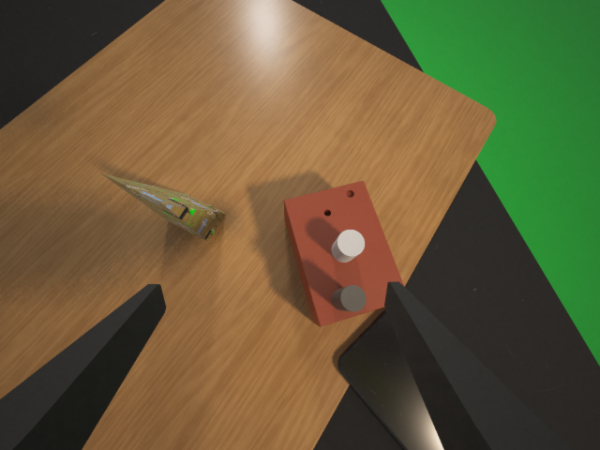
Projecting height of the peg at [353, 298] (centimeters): 4
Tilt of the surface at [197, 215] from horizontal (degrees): 90
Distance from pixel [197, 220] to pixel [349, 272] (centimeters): 13
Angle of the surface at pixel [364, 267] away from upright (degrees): 90
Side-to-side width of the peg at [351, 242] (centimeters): 2
